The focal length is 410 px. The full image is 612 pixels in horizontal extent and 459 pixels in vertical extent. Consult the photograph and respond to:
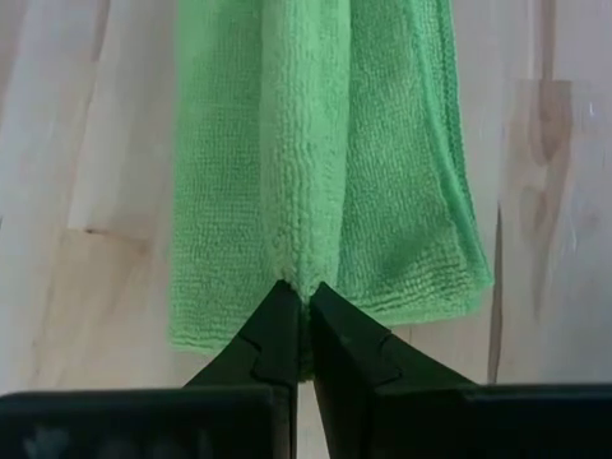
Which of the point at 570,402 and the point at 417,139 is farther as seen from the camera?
the point at 417,139

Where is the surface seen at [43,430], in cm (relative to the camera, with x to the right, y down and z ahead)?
(-2.2, 1.7, 3.3)

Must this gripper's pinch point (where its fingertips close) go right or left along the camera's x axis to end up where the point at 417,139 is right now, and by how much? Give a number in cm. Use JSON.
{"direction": "right", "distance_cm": 3.6}

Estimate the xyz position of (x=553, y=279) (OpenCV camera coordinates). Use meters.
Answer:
(0.087, 0.018, 0.153)

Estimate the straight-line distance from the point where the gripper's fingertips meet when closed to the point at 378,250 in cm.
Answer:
3.5

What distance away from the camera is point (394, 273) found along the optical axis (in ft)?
0.435

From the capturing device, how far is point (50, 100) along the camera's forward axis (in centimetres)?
18.6

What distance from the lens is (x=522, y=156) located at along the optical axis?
16.1cm

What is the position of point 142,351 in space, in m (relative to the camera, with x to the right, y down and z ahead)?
(-0.067, 0.050, 0.164)

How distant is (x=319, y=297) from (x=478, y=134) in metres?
0.106

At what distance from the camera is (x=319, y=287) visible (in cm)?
10.3

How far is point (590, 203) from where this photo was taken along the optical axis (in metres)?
0.156

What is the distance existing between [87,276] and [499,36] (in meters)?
0.195

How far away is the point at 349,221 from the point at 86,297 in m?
0.118

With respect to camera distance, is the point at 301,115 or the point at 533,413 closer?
the point at 533,413

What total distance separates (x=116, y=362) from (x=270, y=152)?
0.370ft

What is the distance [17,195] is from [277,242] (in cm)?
14.6

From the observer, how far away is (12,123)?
18.7 cm

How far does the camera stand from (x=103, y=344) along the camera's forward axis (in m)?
0.166

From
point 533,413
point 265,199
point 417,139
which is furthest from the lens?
point 417,139

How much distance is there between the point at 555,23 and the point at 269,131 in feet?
0.418

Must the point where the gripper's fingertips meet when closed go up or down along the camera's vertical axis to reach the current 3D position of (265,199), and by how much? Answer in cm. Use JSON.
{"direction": "up", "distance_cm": 2.7}

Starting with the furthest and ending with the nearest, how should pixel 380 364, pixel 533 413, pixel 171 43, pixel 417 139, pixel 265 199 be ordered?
pixel 171 43 → pixel 417 139 → pixel 265 199 → pixel 380 364 → pixel 533 413

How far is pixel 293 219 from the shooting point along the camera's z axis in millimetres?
110

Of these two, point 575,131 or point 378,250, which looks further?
point 575,131

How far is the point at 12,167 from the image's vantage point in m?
0.183

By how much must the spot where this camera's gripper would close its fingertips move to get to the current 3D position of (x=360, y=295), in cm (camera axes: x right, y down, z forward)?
(1.5, 0.2, 2.1)
